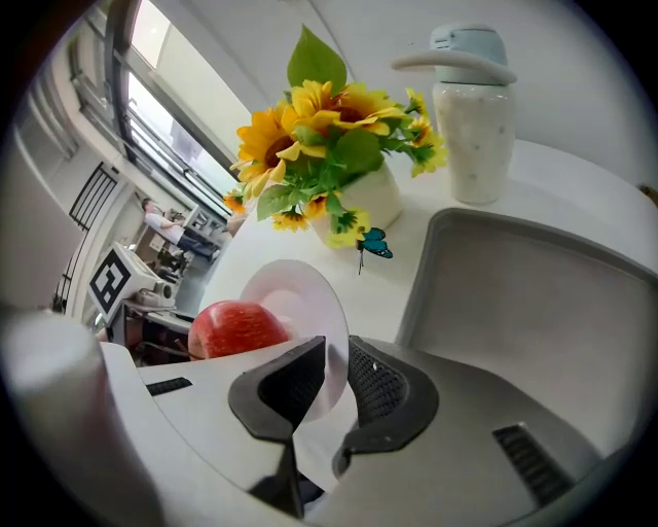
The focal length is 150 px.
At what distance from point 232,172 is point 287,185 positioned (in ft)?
5.127

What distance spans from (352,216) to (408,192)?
15.0cm

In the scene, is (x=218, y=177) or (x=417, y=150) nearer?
(x=417, y=150)

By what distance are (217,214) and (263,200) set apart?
9.572 ft

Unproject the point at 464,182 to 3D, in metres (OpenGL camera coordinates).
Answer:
(0.143, 0.087, -0.130)

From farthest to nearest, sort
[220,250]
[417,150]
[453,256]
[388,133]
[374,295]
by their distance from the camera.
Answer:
[220,250] → [374,295] → [453,256] → [417,150] → [388,133]

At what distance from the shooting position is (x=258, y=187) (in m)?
0.087

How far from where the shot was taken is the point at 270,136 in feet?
0.351

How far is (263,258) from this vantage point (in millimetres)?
289

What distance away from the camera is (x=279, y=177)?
8.3 centimetres

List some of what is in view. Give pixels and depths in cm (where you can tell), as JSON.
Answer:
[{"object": "apple", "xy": [234, 328], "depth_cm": 10.4}, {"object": "plate", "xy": [297, 293]}]

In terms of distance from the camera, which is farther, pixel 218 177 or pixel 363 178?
pixel 218 177

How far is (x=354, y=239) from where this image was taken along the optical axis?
101 mm

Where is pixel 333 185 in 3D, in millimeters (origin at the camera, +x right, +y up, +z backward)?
(0, 50, -95)

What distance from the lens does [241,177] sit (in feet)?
0.382

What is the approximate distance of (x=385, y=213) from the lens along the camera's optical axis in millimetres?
170

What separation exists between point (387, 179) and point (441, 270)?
10.4 centimetres

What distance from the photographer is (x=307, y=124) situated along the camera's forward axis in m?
0.074
